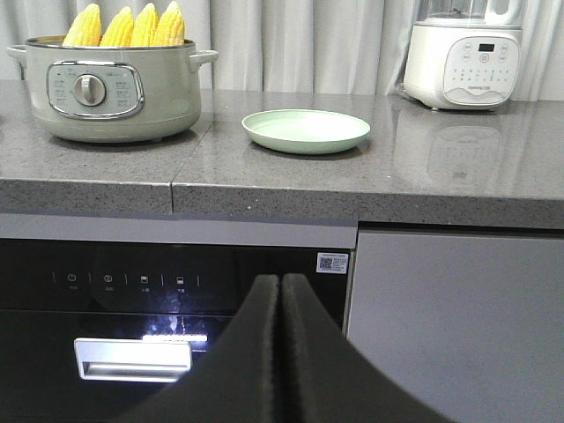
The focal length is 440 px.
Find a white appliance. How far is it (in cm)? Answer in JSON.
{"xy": [464, 52], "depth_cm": 85.4}
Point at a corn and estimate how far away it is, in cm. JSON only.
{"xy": [129, 27], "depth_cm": 72.9}
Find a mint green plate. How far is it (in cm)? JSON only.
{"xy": [306, 130], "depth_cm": 72.1}
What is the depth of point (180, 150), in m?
0.63
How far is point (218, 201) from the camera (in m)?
0.52
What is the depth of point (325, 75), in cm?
109.6
